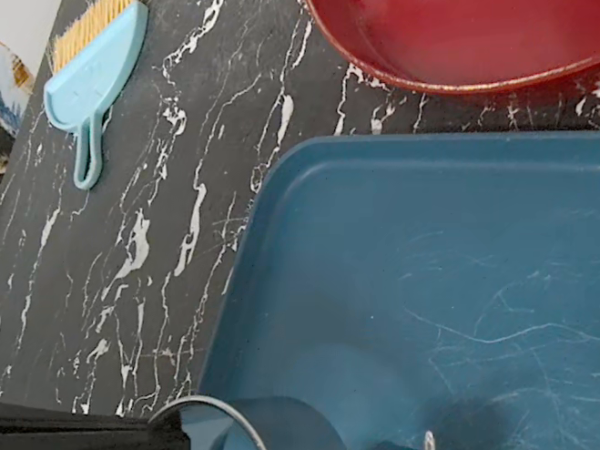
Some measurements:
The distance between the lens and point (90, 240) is 455mm.
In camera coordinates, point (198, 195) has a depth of 381mm.
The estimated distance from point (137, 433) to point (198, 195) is 180mm.
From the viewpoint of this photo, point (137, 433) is 220mm away.
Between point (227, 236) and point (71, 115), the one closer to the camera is point (227, 236).
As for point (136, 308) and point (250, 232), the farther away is point (136, 308).
